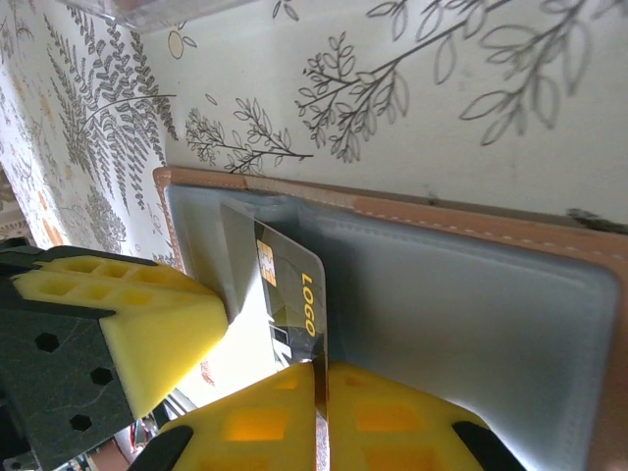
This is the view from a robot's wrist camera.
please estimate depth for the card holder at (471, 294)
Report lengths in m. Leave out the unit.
0.073
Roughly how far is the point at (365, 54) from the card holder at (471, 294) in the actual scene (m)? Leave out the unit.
0.050
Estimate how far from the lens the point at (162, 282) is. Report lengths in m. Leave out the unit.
0.140
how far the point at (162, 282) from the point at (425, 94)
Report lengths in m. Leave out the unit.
0.113
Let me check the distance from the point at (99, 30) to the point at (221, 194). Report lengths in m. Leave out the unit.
0.092
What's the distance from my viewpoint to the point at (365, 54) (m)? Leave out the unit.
0.073
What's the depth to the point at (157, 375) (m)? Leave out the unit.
0.118
